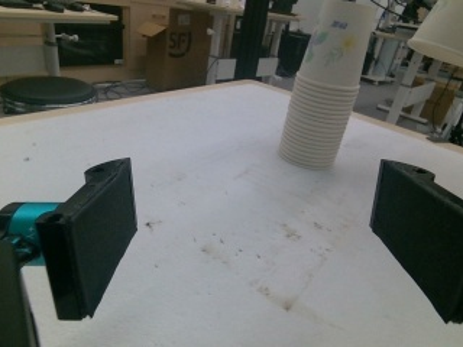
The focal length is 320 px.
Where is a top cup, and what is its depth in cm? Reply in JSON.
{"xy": [333, 61], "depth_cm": 32.3}
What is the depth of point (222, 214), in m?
0.274
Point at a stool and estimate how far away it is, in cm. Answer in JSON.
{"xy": [31, 94], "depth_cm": 104.8}
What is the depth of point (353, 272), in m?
0.235
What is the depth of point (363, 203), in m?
0.327
